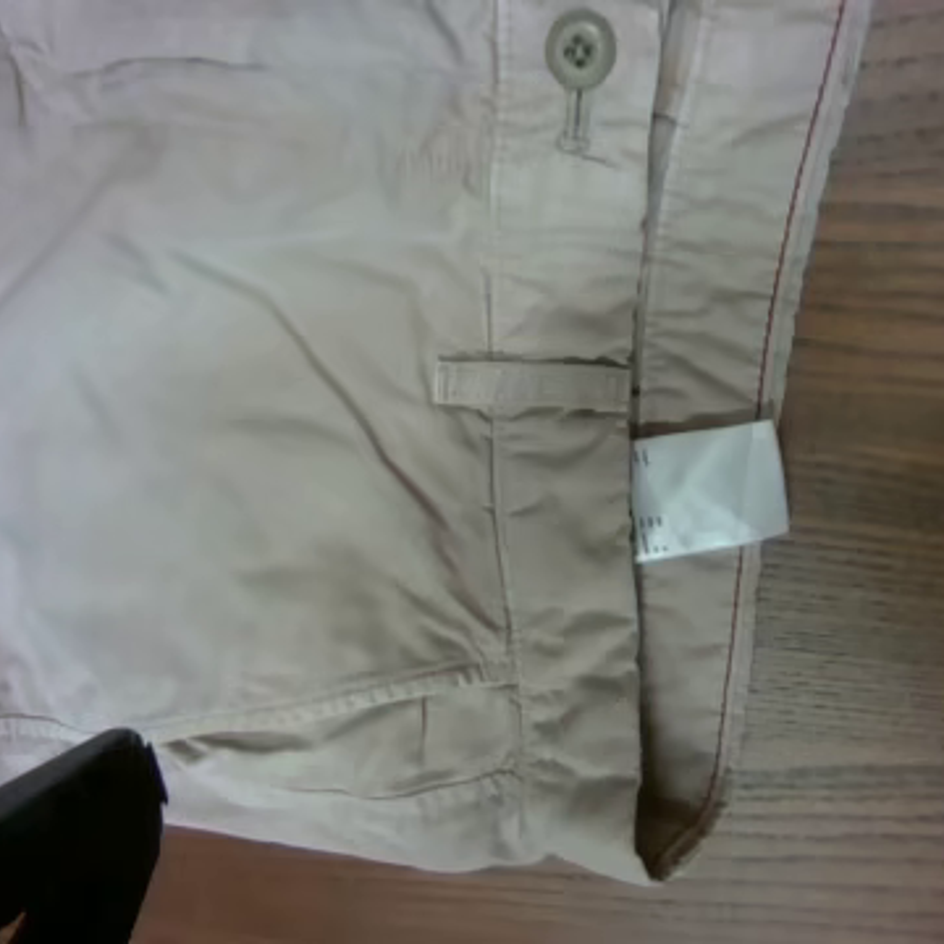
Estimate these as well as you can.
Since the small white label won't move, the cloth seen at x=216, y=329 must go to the right in the image to meet it.
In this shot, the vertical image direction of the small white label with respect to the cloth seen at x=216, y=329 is down.
